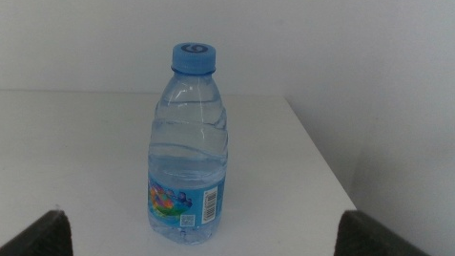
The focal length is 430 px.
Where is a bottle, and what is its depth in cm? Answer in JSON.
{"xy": [188, 142], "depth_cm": 32.7}
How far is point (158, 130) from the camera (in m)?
0.34
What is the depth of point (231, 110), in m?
0.62
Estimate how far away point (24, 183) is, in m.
0.43
